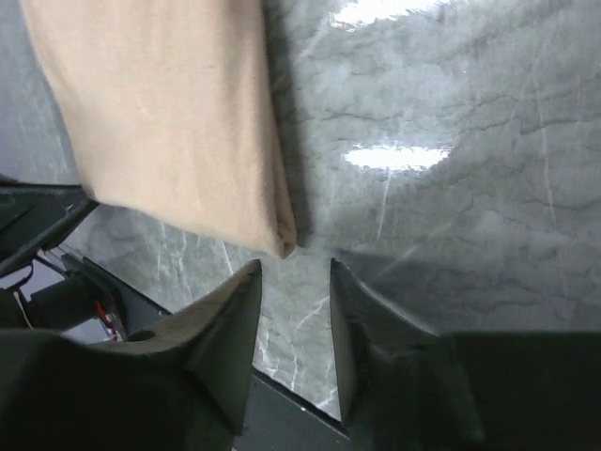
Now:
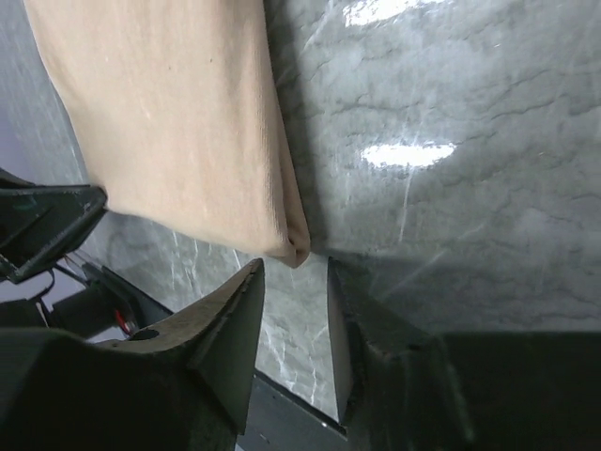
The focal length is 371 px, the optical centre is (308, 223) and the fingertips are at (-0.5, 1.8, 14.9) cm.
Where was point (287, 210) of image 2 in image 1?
[277, 207]
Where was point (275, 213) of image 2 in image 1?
[266, 209]
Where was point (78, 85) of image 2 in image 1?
[71, 77]
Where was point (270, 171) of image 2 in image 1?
[263, 170]
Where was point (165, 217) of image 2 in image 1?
[156, 209]
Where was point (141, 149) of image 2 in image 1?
[134, 143]
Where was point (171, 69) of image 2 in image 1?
[170, 70]
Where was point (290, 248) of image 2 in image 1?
[279, 241]
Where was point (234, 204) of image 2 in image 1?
[227, 199]
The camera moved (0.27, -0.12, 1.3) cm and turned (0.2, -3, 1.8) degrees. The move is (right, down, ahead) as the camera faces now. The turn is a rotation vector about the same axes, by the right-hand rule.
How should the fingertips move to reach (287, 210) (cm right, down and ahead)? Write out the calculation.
Same point in image 1: (277, 207)
Lens distortion: small
With the camera's turn undone = (277, 207) rotated by (-0.2, 3, -1.8) degrees = (296, 209)
Disparity in x = 296 - 287 = 9 px, too small to triangulate
Estimated depth: about 14.3 cm
Right of the camera = (x - centre x) * depth / focal length = (287 - 308) * 14.3 / 371 = -0.8 cm
Down from the camera = (y - centre y) * depth / focal length = (210 - 223) * 14.3 / 371 = -0.5 cm
From the fingertips = (right, down, depth) - fingertips = (-0.8, -0.5, 14.3) - (-0.5, 1.8, 14.9) = (-0.3, -2.3, -0.6) cm
Between the fingers? no
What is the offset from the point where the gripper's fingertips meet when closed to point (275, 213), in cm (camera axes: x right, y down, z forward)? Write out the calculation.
Same point in image 1: (266, 209)
Lens distortion: small
With the camera's turn undone = (266, 209) rotated by (-0.2, 3, -1.8) degrees = (285, 211)
Disparity in x = 285 - 275 = 10 px
Pixels from centre = 285 - 308 = -23 px
Depth = (focal length * move right - pixels from centre * move ahead) / disparity = (371 * 0.27 - (-23) * 1.3) / 10 = (100.17 - (-29.9)) / 10 = 130.07 / 10 = 13.0 cm
Right of the camera = (x - centre x) * depth / focal length = (275 - 308) * 13.0 / 371 = -1.2 cm
Down from the camera = (y - centre y) * depth / focal length = (213 - 223) * 13.0 / 371 = -0.4 cm
From the fingertips = (right, down, depth) - fingertips = (-1.2, -0.4, 13.0) - (-0.5, 1.8, 14.9) = (-0.7, -2.2, -1.9) cm
Between the fingers? no
